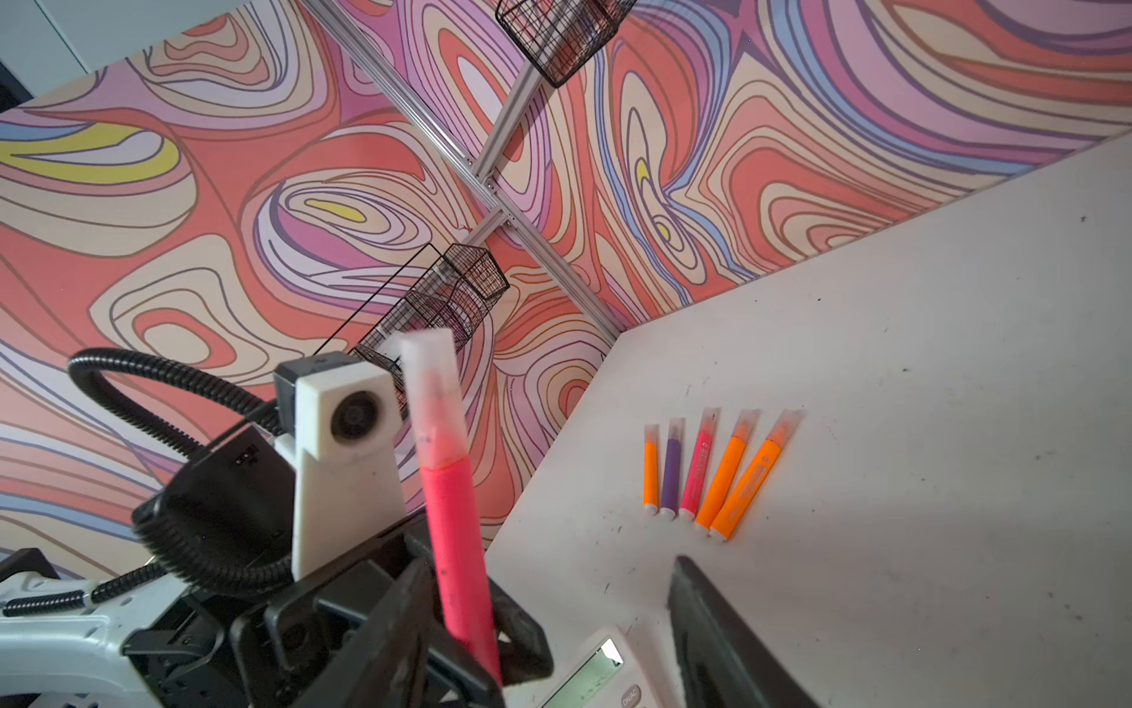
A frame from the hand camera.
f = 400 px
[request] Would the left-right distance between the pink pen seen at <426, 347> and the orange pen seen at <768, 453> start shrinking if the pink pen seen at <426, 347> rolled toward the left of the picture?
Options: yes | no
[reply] no
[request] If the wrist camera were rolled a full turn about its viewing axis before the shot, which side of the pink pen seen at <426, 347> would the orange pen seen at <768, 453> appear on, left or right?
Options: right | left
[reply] right
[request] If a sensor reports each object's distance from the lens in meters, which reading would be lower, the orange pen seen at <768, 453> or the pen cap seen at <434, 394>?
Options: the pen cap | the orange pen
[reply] the pen cap
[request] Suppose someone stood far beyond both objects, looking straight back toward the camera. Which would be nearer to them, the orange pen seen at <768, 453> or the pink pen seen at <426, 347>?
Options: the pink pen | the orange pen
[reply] the orange pen
